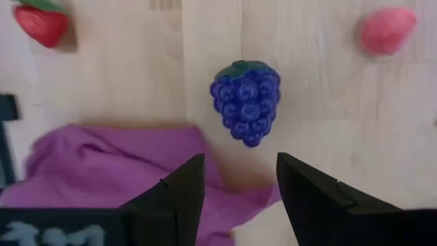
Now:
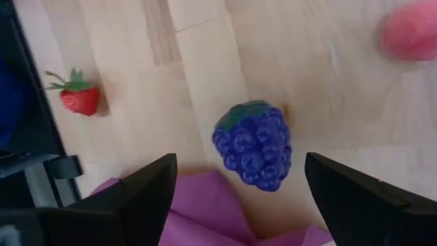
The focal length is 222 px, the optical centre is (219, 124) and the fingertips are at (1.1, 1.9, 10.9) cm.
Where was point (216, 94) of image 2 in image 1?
[211, 53]
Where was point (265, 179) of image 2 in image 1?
[255, 131]
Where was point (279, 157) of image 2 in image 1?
[270, 113]
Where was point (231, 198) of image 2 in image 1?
[208, 154]
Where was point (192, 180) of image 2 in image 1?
[169, 133]
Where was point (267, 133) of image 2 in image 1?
[268, 87]
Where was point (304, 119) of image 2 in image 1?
[287, 89]
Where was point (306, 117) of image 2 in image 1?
[288, 88]
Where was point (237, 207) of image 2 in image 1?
[215, 165]
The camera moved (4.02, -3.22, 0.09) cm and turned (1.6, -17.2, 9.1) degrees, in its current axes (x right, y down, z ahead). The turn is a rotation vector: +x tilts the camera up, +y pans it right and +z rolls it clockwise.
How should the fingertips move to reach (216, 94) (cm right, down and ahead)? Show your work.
In image 1: (211, 53)
Lens distortion: small
With the camera's turn undone = (211, 53) rotated by (-1.6, 17.2, -9.1) degrees = (267, 55)
Parallax in x = 267 - 216 = 51 px
Pixels from centre = 267 - 219 = 48 px
Depth = (focal length * move right - pixels from centre * move ahead) / parallax = (222 * 4.02 - 48 * 0.09) / 51 = (892.44 - 4.32) / 51 = 888.12 / 51 = 17.4 cm
Right of the camera = (x - centre x) * depth / focal length = (216 - 219) * 17.4 / 222 = -0.2 cm
Down from the camera = (y - centre y) * depth / focal length = (94 - 124) * 17.4 / 222 = -2.4 cm
From the fingertips = (right, down, depth) - fingertips = (-0.2, -2.4, 17.4) - (1.1, 1.9, 10.9) = (-1.3, -4.3, 6.5) cm
Between the fingers? no
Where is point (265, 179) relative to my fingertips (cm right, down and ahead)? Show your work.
In image 1: (255, 131)
Lens distortion: small
With the camera's turn undone = (255, 131) rotated by (-1.6, 17.2, -9.1) degrees = (330, 126)
Parallax in x = 330 - 265 = 65 px
Pixels from centre = 330 - 219 = 111 px
Depth = (focal length * move right - pixels from centre * move ahead) / parallax = (222 * 4.02 - 111 * 0.09) / 65 = (892.44 - 9.99) / 65 = 882.45 / 65 = 13.6 cm
Right of the camera = (x - centre x) * depth / focal length = (265 - 219) * 13.6 / 222 = 2.8 cm
Down from the camera = (y - centre y) * depth / focal length = (179 - 124) * 13.6 / 222 = 3.4 cm
From the fingertips = (right, down, depth) - fingertips = (2.8, 3.4, 13.6) - (1.1, 1.9, 10.9) = (1.7, 1.5, 2.7) cm
Between the fingers? no
